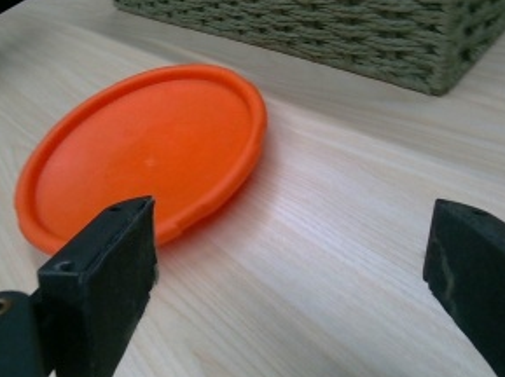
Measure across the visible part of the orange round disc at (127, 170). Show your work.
Physical span: about 14.6 cm
Opposite edges: (26, 238), (254, 86)
Apparent span = sqrt((254 - 26)^2 + (238 - 86)^2) = 274 px
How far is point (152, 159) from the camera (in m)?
0.222
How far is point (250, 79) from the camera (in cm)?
26.5
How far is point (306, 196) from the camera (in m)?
0.187
